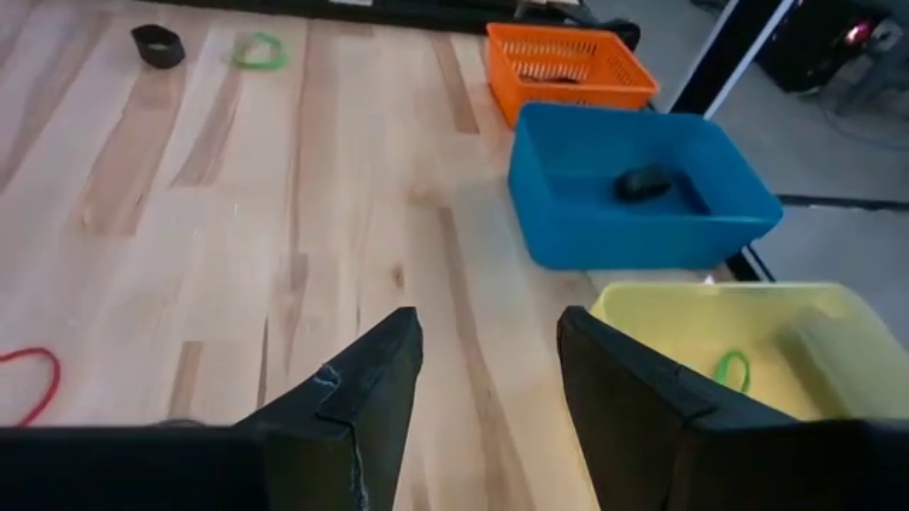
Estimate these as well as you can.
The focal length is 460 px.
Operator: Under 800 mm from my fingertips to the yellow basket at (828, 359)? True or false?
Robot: true
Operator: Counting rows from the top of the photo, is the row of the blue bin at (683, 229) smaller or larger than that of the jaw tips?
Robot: The row number is smaller for the blue bin at (683, 229).
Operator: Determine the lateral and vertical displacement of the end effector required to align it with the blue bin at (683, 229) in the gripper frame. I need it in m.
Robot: The alignment correction needed for the blue bin at (683, 229) in gripper coordinates is 0.148 m right and 0.042 m down.
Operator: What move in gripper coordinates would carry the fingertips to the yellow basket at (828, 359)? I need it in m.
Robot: You'd move 0.236 m right, 0.117 m down and 0.160 m forward.
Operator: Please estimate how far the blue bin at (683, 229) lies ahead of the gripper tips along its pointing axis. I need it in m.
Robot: About 0.205 m along the axis.
